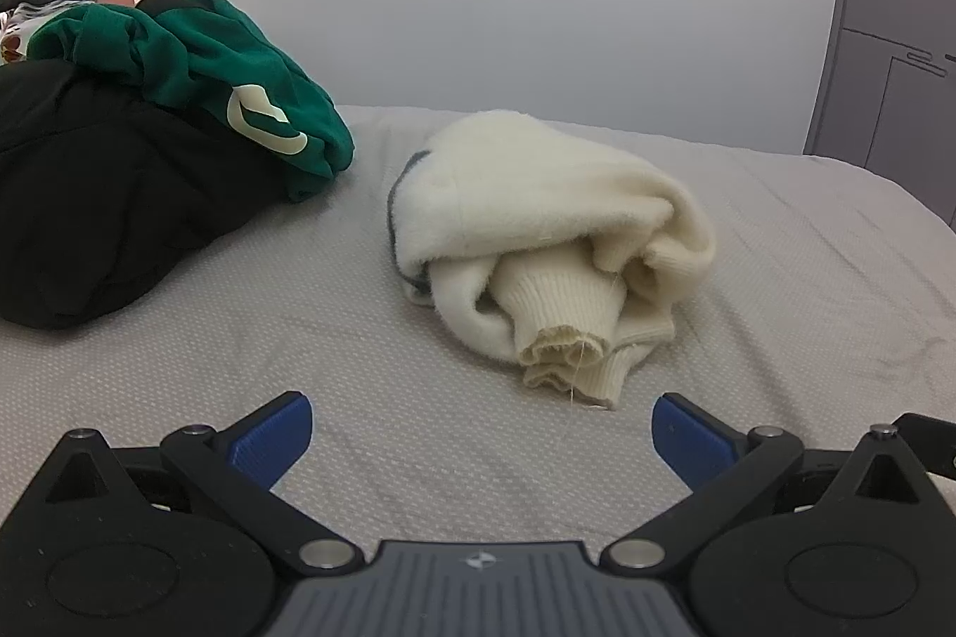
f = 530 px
<question>How much is the width of the fluffy cream-white knitted sweater seen at (552, 248), in cm? Return JSON.</question>
<answer>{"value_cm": 27.6}</answer>
<question>Which of these is closer to the viewer: the green sweatshirt seen at (189, 51) or the black garment seen at (64, 190)? Return JSON.</question>
<answer>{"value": "black garment"}</answer>
